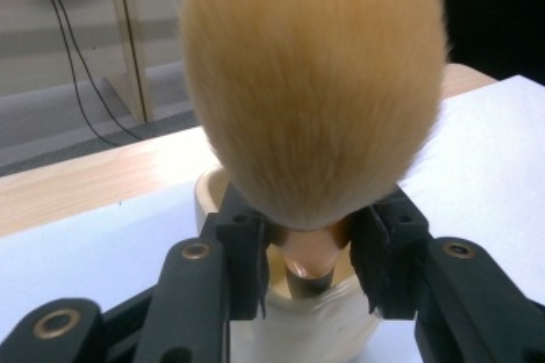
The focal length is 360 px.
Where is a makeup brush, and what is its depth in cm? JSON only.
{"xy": [315, 54], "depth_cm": 5.3}
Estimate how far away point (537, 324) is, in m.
0.051
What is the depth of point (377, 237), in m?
0.079
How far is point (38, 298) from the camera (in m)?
0.220
